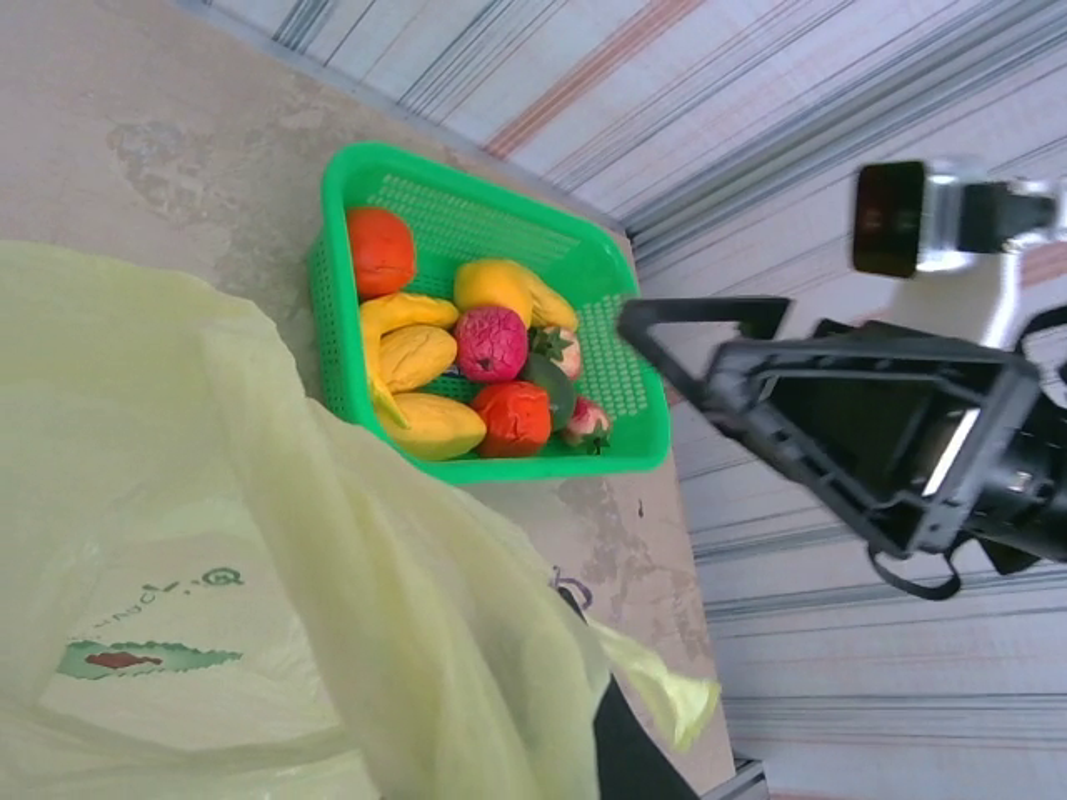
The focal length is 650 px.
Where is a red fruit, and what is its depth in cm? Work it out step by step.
Position in the image: (490, 332)
Opposite edges: (490, 307), (490, 382)
Apparent size = 382 − 307 = 75 px
Real size ≈ 6.7 cm
Distance = focal length × real size / apparent size = 650 × 6.7 / 75 = 58.1 cm
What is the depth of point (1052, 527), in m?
0.242
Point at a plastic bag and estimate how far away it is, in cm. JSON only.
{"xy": [179, 607], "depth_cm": 35.7}
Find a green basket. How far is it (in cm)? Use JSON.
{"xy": [464, 217], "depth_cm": 58.1}
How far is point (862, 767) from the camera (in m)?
0.707
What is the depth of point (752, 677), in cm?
80.2
